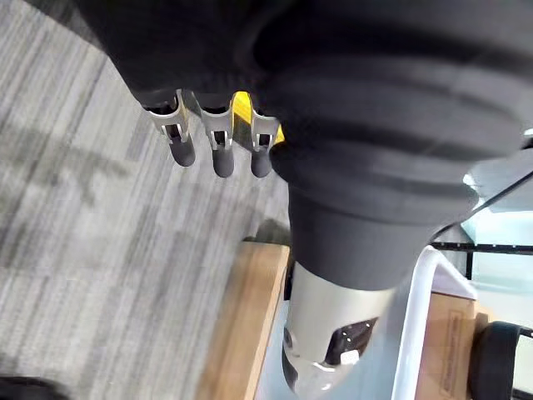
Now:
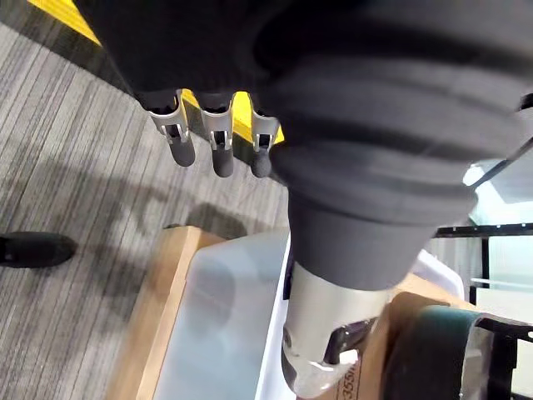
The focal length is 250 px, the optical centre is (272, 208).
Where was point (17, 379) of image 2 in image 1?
[149, 356]
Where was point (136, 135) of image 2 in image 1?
hidden
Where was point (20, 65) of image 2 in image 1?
hidden
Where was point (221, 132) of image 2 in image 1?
on the gripper
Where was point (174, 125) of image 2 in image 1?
on the gripper
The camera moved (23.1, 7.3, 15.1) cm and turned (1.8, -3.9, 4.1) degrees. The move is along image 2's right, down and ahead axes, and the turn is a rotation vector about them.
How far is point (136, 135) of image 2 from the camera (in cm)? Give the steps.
Match in image 1: hidden, so can't triangulate
Depth by eye ≈ 58.7 cm
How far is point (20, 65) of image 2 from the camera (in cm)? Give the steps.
Match in image 1: hidden, so can't triangulate
Depth by eye ≈ 47.3 cm
